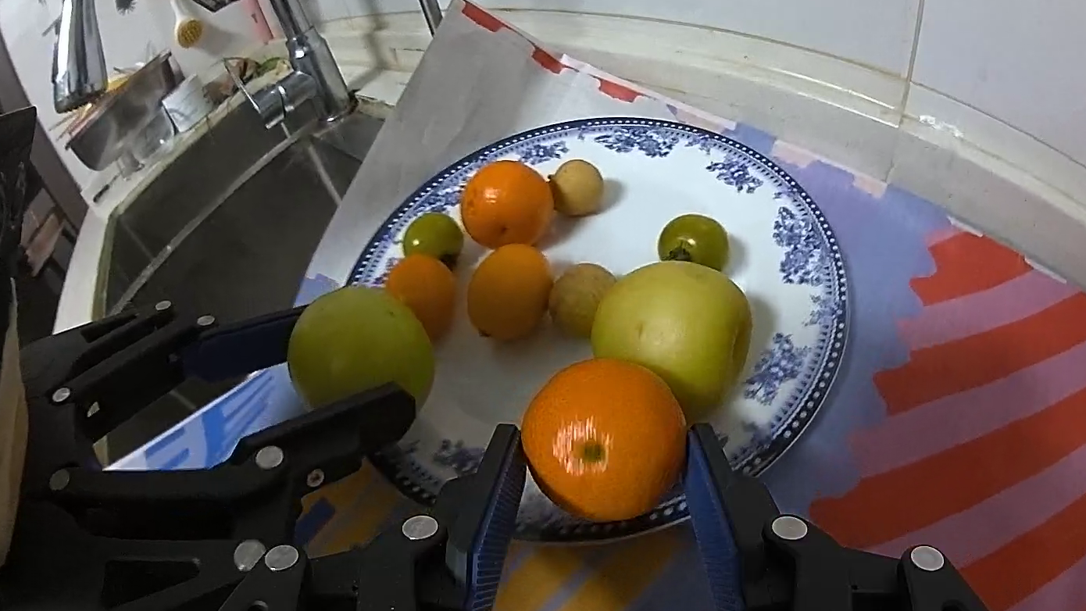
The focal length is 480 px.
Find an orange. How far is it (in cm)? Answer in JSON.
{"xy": [606, 426], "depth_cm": 10.3}
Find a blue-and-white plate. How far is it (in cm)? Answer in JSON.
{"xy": [663, 169], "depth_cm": 23.2}
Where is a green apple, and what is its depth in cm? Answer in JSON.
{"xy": [676, 317], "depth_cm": 12.6}
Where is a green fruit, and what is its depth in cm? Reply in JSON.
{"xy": [355, 338], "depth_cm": 12.5}
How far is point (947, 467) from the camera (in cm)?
12.8
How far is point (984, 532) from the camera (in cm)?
11.0
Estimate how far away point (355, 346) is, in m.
0.124
